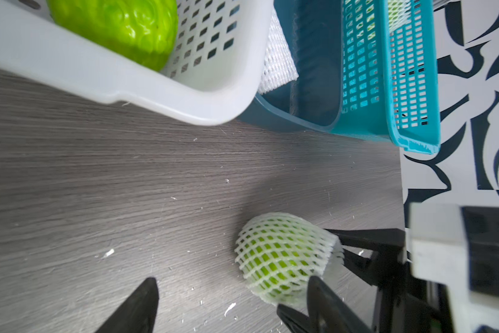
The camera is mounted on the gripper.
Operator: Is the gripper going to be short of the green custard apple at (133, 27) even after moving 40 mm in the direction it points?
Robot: Yes
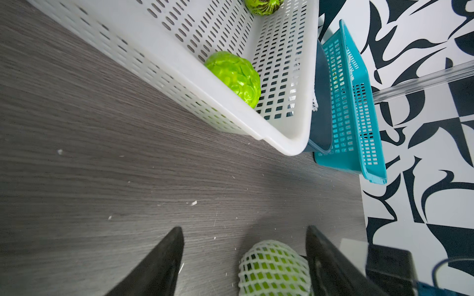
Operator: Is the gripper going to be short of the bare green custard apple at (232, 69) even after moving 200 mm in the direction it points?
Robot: No
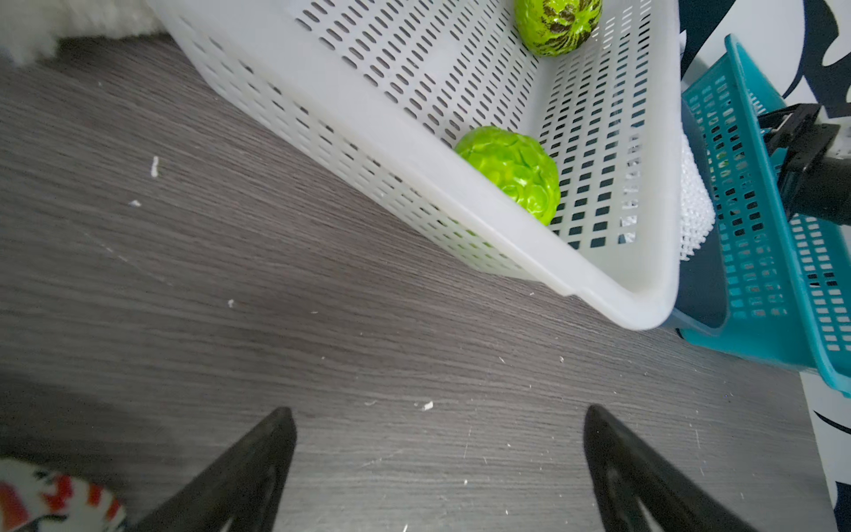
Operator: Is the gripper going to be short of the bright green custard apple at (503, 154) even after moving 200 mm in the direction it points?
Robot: No
